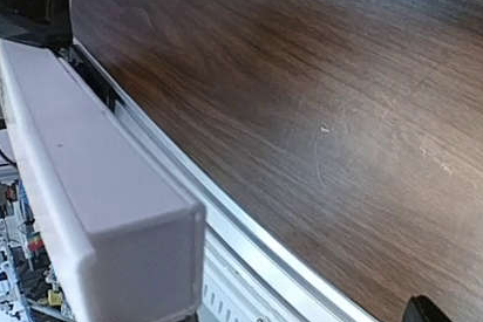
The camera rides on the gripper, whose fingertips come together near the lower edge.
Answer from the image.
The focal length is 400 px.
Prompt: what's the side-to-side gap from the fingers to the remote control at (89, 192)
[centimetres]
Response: left 3.5 centimetres

